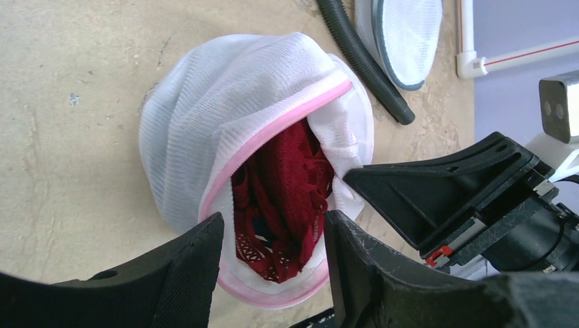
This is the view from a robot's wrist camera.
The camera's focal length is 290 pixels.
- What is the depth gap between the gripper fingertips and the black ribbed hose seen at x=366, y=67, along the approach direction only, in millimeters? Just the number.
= 254
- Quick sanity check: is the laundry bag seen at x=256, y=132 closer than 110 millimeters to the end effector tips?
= yes
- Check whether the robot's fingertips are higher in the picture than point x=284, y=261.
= yes
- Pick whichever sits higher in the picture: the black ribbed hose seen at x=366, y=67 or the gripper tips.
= the black ribbed hose seen at x=366, y=67
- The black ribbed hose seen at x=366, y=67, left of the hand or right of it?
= right
